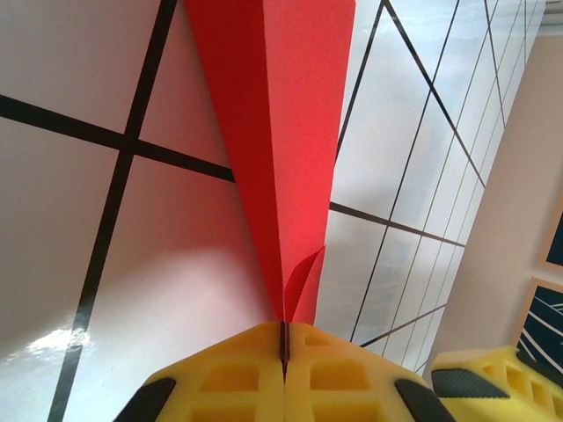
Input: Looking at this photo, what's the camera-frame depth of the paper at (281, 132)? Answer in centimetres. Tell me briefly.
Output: Maybe 11.1 centimetres.
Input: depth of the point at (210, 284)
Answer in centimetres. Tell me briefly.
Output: Around 12.3 centimetres.
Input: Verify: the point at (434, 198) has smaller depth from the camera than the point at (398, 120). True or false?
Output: False
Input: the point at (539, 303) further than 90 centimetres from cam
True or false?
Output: False
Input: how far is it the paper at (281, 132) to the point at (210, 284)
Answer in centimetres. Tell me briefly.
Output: 5.8 centimetres or so.
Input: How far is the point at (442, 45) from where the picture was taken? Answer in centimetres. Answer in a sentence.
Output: The camera is 23.8 centimetres from the point at (442, 45).
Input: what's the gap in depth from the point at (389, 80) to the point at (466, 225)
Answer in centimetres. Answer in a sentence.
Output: It's 33.2 centimetres deeper.
